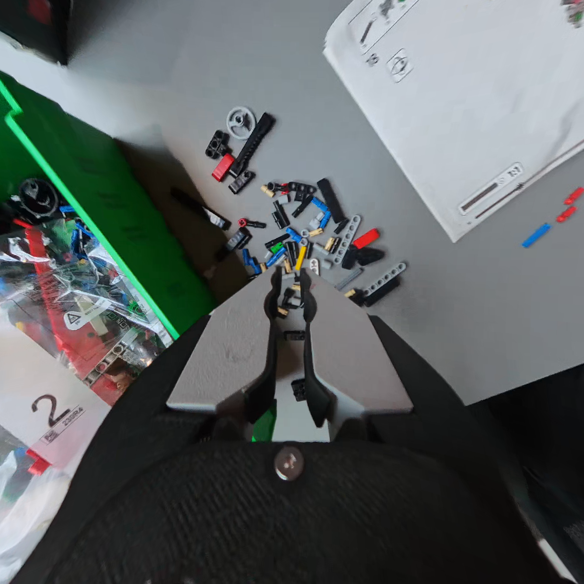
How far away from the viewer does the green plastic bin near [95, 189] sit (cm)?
around 14.7 centimeters
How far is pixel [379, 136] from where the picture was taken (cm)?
around 20.3 centimeters
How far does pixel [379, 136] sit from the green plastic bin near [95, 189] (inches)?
around 8.3 inches
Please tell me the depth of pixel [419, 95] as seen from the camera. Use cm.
around 19.2 centimeters
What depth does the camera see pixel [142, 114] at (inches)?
around 7.9 inches
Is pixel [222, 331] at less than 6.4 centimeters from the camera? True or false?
false
